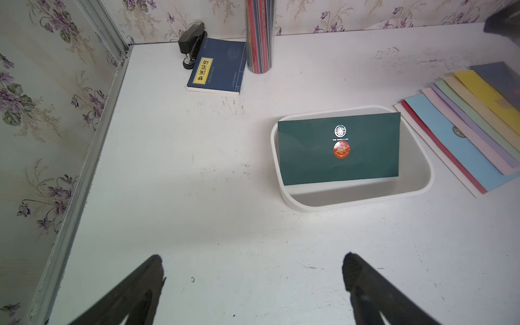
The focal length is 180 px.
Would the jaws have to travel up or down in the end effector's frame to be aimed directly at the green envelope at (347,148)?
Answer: down
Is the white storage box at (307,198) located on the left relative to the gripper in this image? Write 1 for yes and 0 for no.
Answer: 0
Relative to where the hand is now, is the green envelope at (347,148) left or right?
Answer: right
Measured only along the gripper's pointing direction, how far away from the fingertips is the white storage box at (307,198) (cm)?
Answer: 19.9
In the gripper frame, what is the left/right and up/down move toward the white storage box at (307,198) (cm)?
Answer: right: 9.0, down: 11.5
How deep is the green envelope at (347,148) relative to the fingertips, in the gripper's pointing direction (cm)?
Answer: 21.9
